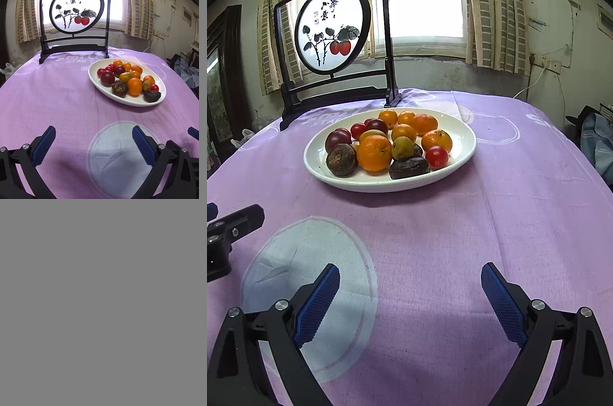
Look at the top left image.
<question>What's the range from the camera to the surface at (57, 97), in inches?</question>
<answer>Around 9 inches.</answer>
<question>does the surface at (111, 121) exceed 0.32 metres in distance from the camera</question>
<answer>Nope.</answer>
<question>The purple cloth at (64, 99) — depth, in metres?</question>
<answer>Around 0.23 metres.</answer>
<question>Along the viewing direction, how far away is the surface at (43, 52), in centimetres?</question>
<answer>Around 40 centimetres.</answer>
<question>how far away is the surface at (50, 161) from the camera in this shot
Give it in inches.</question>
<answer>Around 5 inches.</answer>
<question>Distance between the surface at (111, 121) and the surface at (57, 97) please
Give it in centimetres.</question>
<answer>Around 15 centimetres.</answer>
